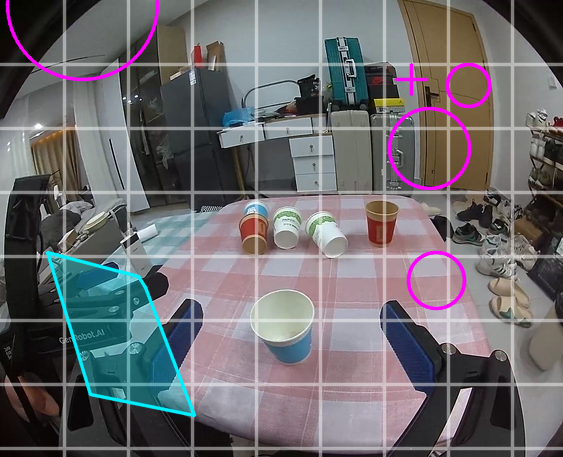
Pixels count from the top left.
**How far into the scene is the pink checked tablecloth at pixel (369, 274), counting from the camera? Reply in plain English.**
Along the camera's viewing axis, the pink checked tablecloth at pixel (369, 274) is 0.38m out.

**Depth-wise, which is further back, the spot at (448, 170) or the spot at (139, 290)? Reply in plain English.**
For the spot at (448, 170) versus the spot at (139, 290), the deeper object is the spot at (448, 170).

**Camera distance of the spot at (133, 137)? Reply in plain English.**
The distance from the camera to the spot at (133, 137) comes out to 1.93m.

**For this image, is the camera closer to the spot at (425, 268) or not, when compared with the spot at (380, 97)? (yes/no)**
Yes.

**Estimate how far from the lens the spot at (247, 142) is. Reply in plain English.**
From the viewpoint of this photo, the spot at (247, 142) is 1.69m away.

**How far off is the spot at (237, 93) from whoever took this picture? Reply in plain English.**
The spot at (237, 93) sits 1.86m from the camera.

